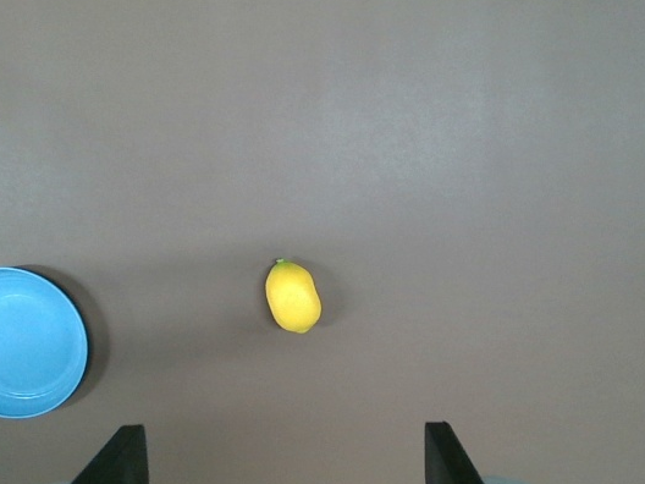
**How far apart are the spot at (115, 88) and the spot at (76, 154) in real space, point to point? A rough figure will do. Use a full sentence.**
Going straight from the spot at (115, 88) to the spot at (76, 154) covers 10 cm.

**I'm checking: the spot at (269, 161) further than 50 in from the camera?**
no

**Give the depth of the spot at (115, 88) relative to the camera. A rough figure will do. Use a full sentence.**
Looking through the camera, the spot at (115, 88) is about 58 cm away.

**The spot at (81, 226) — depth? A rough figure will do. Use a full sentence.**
The z-distance from the camera to the spot at (81, 226) is 60 cm.

